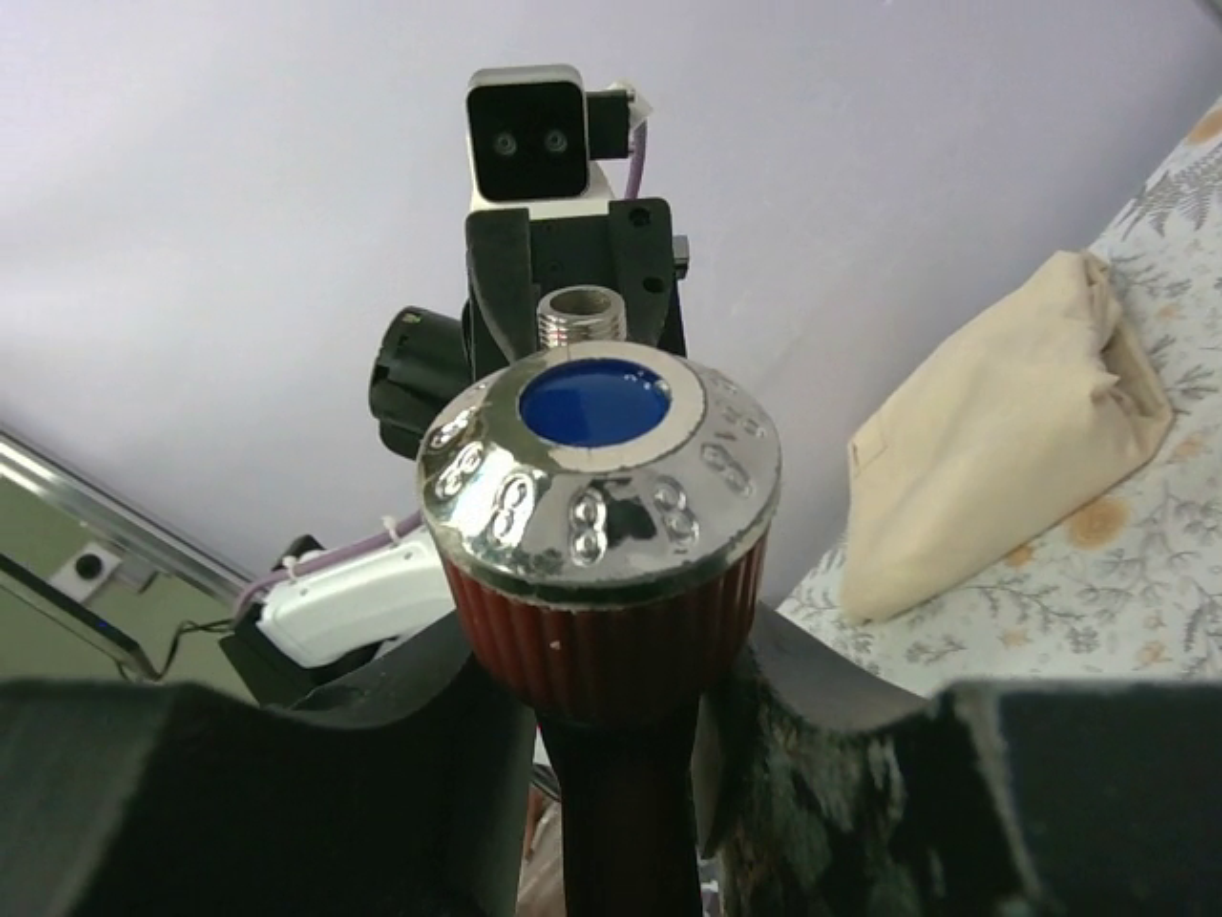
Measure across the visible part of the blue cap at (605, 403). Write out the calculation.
Physical span ≈ 1.7 cm
Endpoints: (520, 403), (669, 403)
Span in the image = 669 - 520 = 149 px
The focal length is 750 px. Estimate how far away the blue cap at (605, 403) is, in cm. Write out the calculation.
Distance = focal length · physical span / span in the image = 750 · 1.7 / 149 = 8.6 cm
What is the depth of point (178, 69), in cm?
64.4
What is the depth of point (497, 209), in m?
0.248
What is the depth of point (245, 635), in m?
0.466
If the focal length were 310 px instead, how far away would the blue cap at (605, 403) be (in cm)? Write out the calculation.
Distance = focal length · physical span / span in the image = 310 · 1.7 / 149 = 3.5 cm
